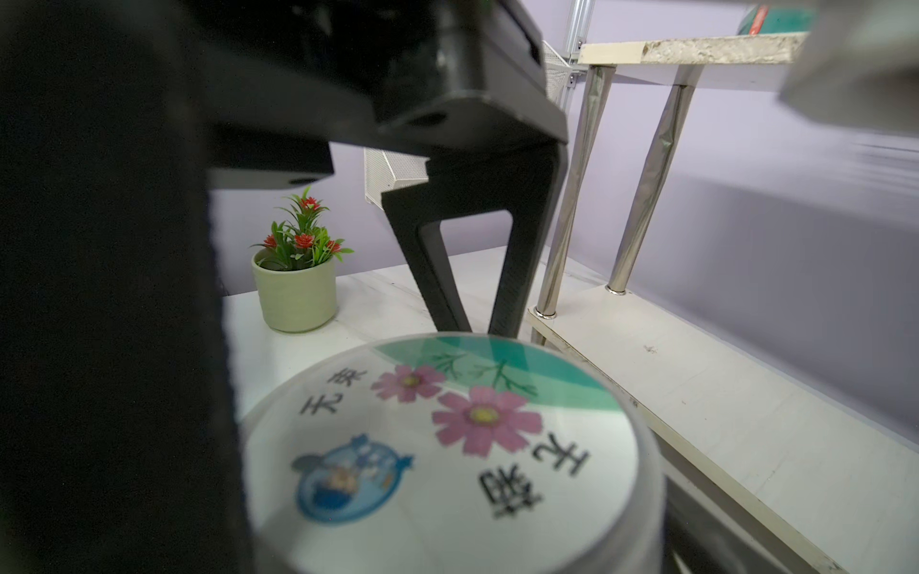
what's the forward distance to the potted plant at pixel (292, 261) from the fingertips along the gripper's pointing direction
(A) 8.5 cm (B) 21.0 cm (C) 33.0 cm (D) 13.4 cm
(C)
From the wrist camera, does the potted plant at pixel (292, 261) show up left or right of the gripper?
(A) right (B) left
(B)
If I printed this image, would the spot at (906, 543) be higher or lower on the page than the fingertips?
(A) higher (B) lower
(B)
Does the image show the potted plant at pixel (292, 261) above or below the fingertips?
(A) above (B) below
(A)
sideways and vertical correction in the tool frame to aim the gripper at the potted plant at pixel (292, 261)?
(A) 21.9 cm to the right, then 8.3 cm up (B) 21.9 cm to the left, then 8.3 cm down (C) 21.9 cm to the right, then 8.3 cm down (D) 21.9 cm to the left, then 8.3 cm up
(B)
